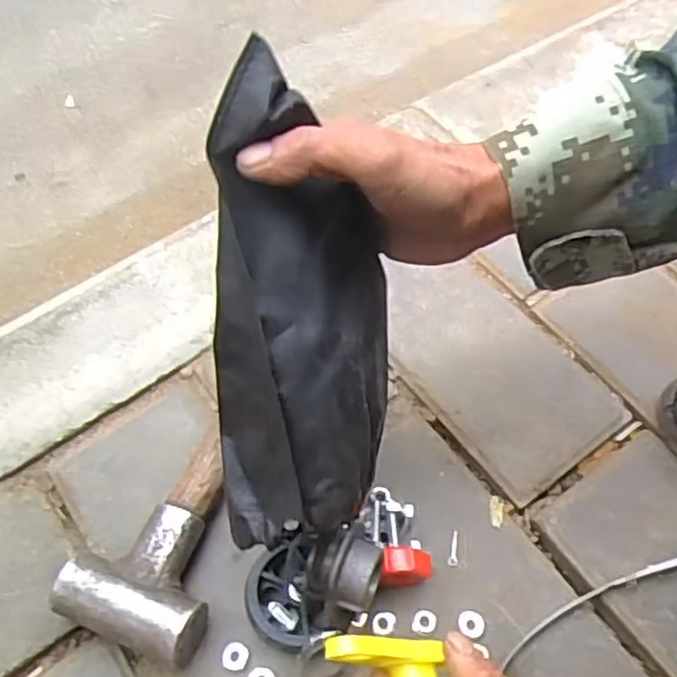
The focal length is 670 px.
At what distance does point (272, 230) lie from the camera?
12.20 inches

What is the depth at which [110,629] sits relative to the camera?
0.398 metres

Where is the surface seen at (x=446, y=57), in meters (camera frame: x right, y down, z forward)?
(0.167, -0.435, 1.035)

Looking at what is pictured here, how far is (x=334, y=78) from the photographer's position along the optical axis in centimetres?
100.5

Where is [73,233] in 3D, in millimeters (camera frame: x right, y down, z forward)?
(-337, -134, 853)

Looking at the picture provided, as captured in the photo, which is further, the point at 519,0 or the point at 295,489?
the point at 519,0

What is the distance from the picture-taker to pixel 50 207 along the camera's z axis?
875mm

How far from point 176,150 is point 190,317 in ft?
1.513

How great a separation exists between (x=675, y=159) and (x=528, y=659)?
301mm

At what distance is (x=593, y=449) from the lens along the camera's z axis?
0.488 metres

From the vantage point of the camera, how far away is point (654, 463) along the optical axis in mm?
477

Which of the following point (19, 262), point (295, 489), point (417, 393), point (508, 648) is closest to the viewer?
point (295, 489)

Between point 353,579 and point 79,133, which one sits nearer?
point 353,579

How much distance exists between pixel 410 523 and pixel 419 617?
0.196 feet

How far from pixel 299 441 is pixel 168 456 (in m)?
0.206

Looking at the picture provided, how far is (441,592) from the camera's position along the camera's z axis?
0.434 metres

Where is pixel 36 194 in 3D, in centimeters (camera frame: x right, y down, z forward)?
(-40.2, -19.3, 89.1)

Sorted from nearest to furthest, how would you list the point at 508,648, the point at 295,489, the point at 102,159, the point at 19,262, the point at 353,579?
1. the point at 295,489
2. the point at 353,579
3. the point at 508,648
4. the point at 19,262
5. the point at 102,159

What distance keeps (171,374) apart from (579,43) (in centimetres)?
58.4

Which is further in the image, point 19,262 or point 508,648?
point 19,262

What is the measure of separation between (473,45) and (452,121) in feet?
1.482

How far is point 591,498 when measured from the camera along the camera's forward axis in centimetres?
46.4

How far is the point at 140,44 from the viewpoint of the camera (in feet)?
3.610
